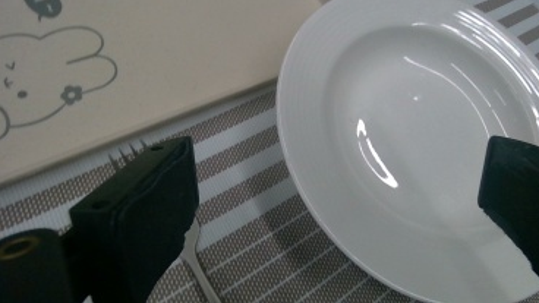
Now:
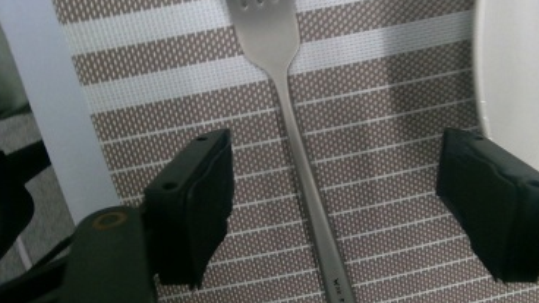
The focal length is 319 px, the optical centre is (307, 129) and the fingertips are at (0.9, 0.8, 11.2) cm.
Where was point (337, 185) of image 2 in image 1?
out of view
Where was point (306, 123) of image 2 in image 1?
[220, 284]
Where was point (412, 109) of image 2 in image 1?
[289, 245]
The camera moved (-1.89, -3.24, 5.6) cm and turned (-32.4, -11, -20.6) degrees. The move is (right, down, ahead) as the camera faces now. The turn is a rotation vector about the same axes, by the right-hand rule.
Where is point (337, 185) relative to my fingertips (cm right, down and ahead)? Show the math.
In image 1: out of view, so can't triangulate
Estimated depth ≈ 14.0 cm
Right of the camera = (x − centre x) × depth / focal length = (337 − 307) × 14.0 / 319 = 1.3 cm
Down from the camera = (y − centre y) × depth / focal length = (185 − 129) × 14.0 / 319 = 2.5 cm
From the fingertips = (right, down, depth) − fingertips = (1.3, 2.5, 14.0) − (0.9, 0.8, 11.2) = (0.4, 1.7, 2.8) cm
Between the fingers? no
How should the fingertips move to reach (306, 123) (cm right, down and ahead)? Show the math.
In image 1: (220, 284)
Lens distortion: small
With the camera's turn undone = (220, 284) rotated by (32.4, 11, 20.6) degrees = (275, 69)
Parallax in y = 69 − 123 = -54 px
Pixels from centre = 69 − 129 = -60 px
Depth = (focal length × move down − pixels from centre × move ahead) / parallax = (319 × (-3.24) − (-60) × 5.6) / (-54) = (-1033.56 − (-336)) / (-54) = -697.56 / (-54) = 12.9 cm
Right of the camera = (x − centre x) × depth / focal length = (306 − 307) × 12.9 / 319 = 0.0 cm
Down from the camera = (y − centre y) × depth / focal length = (123 − 129) × 12.9 / 319 = -0.2 cm
From the fingertips = (right, down, depth) − fingertips = (0.0, -0.2, 12.9) − (0.9, 0.8, 11.2) = (-0.9, -1.0, 1.7) cm
Between the fingers? no
